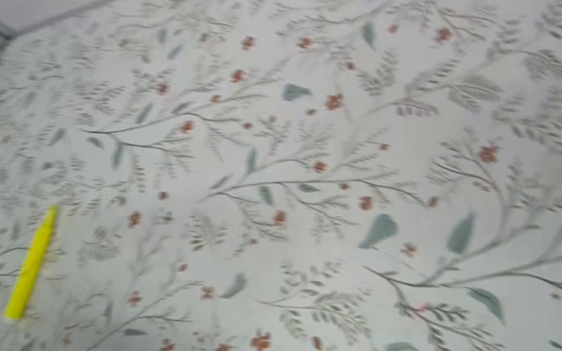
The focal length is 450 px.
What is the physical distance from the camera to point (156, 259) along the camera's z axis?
1.431 ft

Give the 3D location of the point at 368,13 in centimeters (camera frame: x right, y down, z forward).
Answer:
(8.6, -14.6, 42.1)

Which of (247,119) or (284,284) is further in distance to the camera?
(247,119)

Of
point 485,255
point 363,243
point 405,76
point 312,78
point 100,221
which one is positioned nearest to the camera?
point 485,255

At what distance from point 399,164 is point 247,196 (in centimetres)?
14.1

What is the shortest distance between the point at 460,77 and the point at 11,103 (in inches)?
25.53

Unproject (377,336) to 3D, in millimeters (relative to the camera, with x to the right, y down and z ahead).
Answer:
(68, 105, 309)

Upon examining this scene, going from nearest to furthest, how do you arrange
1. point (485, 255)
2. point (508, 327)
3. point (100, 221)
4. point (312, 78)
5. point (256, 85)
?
1. point (508, 327)
2. point (485, 255)
3. point (312, 78)
4. point (256, 85)
5. point (100, 221)

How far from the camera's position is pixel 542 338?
26.0 centimetres

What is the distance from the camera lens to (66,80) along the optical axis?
64.5cm

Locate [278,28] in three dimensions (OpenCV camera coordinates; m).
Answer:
(-0.001, -0.147, 0.476)

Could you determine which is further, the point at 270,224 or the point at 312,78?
the point at 312,78

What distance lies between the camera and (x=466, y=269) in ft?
0.968

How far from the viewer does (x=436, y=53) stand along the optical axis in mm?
369

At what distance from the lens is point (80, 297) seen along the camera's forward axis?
467 millimetres

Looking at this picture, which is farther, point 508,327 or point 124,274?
point 124,274

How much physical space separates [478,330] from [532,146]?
4.97 inches

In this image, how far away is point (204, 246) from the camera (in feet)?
1.356

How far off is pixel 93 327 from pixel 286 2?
1.201 ft

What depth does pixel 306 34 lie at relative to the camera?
0.452 meters

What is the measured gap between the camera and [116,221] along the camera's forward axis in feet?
1.588

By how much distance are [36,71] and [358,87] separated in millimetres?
535

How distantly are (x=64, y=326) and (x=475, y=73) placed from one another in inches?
17.55
